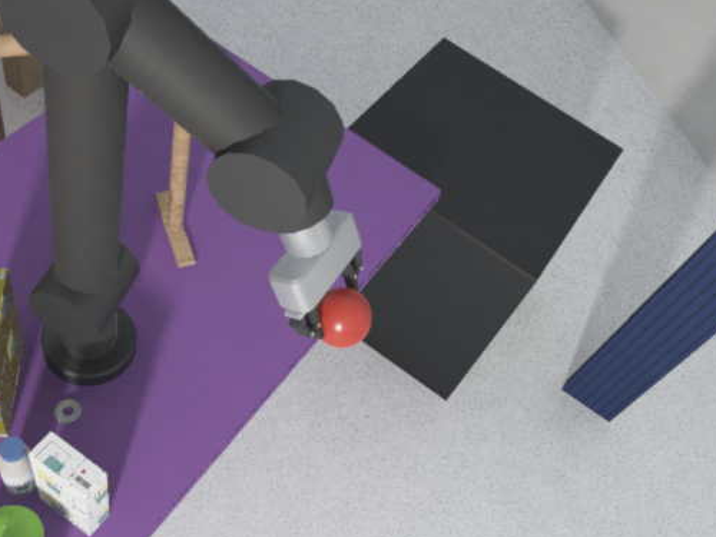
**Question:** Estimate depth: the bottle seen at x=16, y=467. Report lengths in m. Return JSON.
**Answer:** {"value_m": 1.02}

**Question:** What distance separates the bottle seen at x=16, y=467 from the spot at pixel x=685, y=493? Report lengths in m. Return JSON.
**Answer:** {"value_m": 1.80}

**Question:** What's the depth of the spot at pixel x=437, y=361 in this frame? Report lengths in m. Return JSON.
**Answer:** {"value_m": 2.07}

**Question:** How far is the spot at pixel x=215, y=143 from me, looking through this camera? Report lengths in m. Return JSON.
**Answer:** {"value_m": 0.77}

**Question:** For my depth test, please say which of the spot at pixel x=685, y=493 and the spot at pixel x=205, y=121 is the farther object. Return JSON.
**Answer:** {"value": "spot at pixel x=685, y=493"}

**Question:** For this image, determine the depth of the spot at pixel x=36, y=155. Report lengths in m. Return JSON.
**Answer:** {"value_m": 1.43}

